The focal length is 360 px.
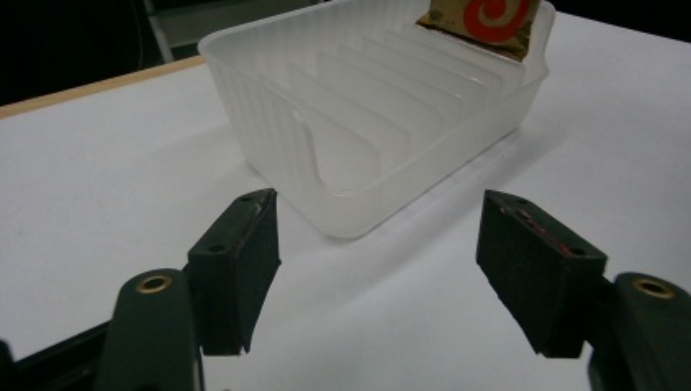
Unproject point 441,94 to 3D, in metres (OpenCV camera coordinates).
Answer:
(0.063, -0.067, 0.233)

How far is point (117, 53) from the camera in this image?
1.56 metres

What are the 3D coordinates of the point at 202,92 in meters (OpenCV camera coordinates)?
(-0.147, -0.106, 0.365)

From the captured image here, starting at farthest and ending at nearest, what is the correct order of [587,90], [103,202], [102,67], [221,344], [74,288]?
[102,67], [587,90], [103,202], [74,288], [221,344]

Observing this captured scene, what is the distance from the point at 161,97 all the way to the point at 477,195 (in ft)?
1.04

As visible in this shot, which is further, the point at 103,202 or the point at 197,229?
the point at 103,202

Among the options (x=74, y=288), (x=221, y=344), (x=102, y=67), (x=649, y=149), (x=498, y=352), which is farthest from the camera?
(x=102, y=67)

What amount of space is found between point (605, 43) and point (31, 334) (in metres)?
0.61

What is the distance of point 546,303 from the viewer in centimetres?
7.3

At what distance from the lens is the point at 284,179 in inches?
8.94

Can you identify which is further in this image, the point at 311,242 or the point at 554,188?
the point at 554,188

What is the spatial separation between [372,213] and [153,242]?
0.14m

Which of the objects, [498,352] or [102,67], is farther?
[102,67]

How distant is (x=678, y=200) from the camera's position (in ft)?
0.81

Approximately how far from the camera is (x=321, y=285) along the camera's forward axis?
0.20 m

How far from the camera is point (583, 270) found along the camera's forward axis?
2.61 inches

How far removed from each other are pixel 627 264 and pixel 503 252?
0.18 metres

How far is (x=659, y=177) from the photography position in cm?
26.4

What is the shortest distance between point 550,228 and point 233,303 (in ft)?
0.23

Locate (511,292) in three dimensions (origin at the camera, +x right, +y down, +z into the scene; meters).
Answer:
(0.041, 0.024, 0.086)

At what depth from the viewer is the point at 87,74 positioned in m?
1.38

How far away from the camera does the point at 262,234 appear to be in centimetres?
8.8

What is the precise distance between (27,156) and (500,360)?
1.240 feet
